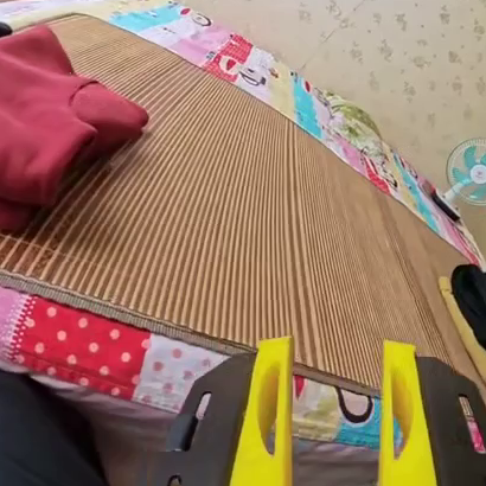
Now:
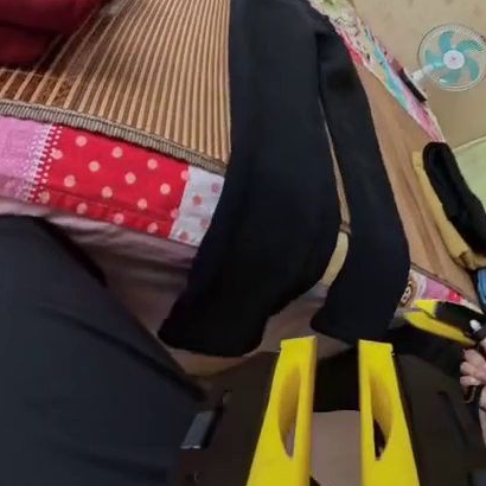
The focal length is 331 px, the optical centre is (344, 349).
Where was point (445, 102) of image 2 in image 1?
[479, 218]
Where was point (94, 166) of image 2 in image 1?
[62, 335]
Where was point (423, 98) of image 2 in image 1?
[457, 217]
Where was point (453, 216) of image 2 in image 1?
[485, 339]
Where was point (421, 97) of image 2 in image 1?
[454, 217]
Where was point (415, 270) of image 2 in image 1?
hidden
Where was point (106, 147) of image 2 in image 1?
[73, 318]
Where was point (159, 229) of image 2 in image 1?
[121, 392]
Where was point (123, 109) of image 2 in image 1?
[95, 279]
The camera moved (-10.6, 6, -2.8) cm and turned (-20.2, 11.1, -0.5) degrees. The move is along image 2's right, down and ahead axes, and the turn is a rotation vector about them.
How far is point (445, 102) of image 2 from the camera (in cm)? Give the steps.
Same point in image 1: (479, 218)
Lens distortion: too large to triangulate
Estimated depth ~ 181.3 cm
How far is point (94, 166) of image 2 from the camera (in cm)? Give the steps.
Same point in image 1: (62, 335)
Lens distortion: too large to triangulate
Estimated depth ~ 20.4 cm
